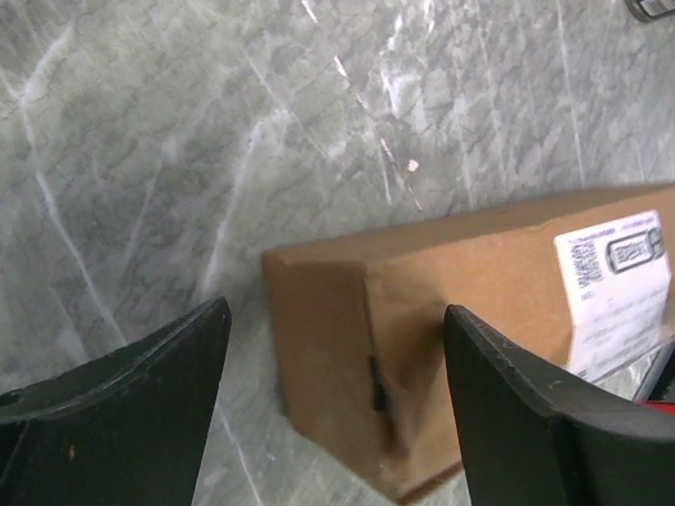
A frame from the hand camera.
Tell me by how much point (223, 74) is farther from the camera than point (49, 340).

1 in

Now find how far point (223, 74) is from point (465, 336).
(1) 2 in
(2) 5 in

(2)

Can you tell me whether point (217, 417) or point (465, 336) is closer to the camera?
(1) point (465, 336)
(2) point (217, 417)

(1)

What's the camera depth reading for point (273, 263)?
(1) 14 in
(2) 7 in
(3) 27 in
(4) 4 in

(2)

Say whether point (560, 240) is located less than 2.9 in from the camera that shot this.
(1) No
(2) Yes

(1)

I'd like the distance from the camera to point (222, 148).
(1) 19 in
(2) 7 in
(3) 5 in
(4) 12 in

(2)

